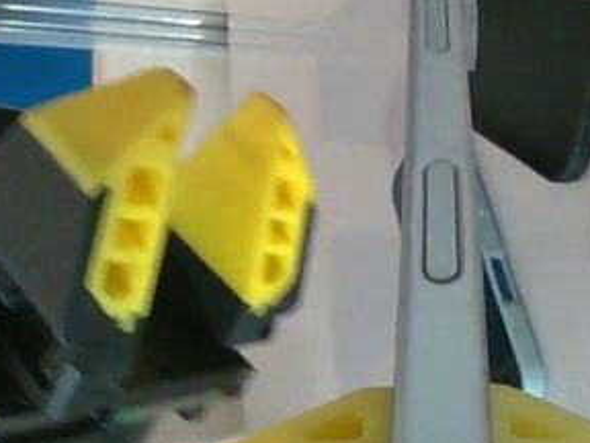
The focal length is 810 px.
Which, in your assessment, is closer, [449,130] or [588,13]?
[449,130]

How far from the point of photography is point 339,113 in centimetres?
55.3

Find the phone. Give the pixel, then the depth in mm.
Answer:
(435, 165), 89 mm

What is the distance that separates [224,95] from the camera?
93.3 cm

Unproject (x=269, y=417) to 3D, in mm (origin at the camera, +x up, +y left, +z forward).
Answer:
(-168, 19, 731)

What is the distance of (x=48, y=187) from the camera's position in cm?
20.9

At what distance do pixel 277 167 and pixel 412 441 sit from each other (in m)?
0.186

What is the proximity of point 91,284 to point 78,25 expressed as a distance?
0.735m

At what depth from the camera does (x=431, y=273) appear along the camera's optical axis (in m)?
0.079

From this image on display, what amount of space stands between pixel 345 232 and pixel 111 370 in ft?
1.101

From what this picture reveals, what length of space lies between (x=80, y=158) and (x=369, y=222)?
0.315 meters

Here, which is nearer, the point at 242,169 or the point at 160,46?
the point at 242,169

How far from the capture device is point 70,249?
20.4cm

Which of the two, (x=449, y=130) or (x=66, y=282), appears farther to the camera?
(x=66, y=282)

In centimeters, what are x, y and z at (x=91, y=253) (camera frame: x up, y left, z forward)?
(-0.7, 4.8, 20.5)

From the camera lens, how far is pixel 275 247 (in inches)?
10.07

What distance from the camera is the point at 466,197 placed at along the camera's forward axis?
0.279 feet

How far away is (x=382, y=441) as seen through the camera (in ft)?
0.261
